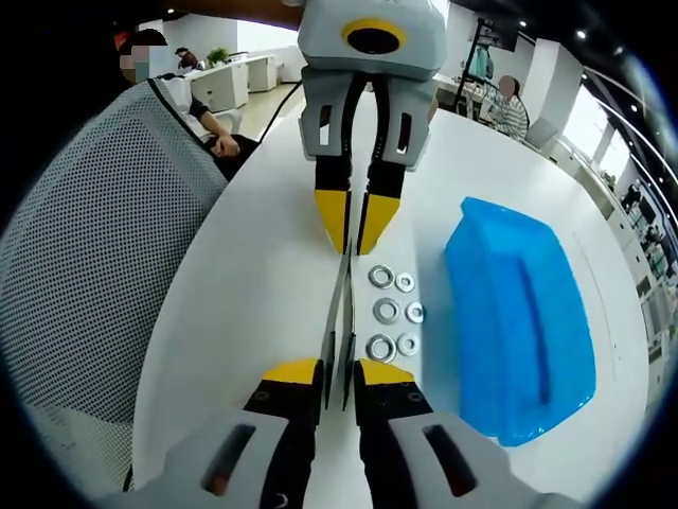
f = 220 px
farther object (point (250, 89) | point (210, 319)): point (250, 89)
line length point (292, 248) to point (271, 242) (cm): 1.9
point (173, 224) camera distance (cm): 17.0
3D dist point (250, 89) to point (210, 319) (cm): 432.6
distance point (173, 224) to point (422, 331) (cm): 23.3
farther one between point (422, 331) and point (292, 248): point (292, 248)
